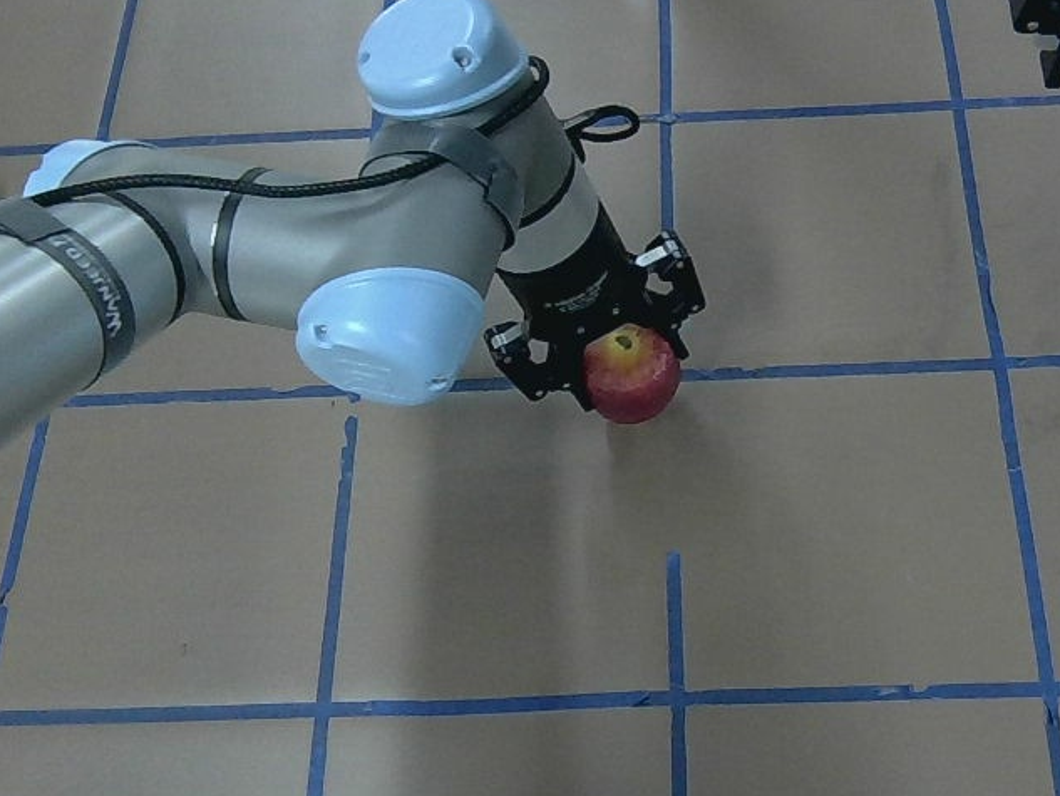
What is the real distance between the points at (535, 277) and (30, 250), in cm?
27.3
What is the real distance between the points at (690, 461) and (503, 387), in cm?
15.0
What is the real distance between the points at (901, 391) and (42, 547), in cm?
64.2
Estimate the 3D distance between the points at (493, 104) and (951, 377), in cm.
45.2
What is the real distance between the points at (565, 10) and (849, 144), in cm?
28.5
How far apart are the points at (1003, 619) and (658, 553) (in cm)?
24.0
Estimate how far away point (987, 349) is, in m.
0.877
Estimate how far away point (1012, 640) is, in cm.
79.0
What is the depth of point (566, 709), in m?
0.785
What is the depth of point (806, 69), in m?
0.993
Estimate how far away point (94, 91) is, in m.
1.033
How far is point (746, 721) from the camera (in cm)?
77.5
